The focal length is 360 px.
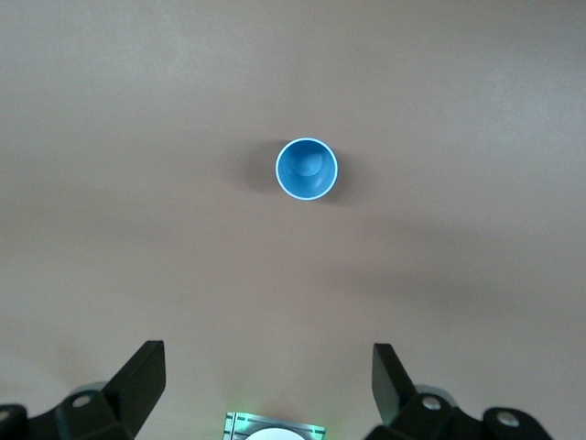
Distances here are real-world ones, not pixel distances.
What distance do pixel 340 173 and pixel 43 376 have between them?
2.230 ft

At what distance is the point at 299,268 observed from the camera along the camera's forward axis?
0.593m

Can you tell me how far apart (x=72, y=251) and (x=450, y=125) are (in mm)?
643

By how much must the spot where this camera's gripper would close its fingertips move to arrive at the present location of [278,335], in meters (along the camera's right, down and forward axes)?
(-0.019, 0.144, 0.466)

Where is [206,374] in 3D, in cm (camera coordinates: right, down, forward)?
(-16.6, 28.6, 66.0)

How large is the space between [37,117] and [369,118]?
505mm

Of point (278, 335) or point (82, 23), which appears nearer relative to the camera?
point (82, 23)

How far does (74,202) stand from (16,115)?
0.152m

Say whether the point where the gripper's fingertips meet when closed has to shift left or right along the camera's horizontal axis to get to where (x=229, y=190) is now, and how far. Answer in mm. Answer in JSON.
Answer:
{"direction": "left", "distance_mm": 93}

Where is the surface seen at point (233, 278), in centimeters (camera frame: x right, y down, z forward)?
(-10.4, 9.6, 60.3)

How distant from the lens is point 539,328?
0.604 metres

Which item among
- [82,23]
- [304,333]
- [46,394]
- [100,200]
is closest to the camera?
[82,23]

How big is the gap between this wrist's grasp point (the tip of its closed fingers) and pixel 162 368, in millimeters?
48

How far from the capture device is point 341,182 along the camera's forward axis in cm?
55.1

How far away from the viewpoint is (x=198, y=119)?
0.532 m

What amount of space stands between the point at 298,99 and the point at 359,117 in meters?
0.094

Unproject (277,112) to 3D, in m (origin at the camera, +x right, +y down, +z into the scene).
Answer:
(-0.026, -0.162, 0.525)

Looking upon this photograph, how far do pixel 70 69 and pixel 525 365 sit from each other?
0.888 m

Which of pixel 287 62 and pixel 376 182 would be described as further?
pixel 376 182

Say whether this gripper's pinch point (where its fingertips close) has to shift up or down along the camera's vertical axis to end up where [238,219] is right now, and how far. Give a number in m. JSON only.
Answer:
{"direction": "up", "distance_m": 0.063}

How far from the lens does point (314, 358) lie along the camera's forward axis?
64.0cm

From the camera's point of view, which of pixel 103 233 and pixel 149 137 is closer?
pixel 149 137

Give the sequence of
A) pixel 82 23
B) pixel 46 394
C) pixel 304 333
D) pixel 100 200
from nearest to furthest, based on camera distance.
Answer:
1. pixel 82 23
2. pixel 100 200
3. pixel 304 333
4. pixel 46 394

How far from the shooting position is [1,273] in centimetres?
61.7

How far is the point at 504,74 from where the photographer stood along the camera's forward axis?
498mm

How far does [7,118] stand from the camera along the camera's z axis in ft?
1.773

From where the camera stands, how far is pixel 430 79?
50.4 cm
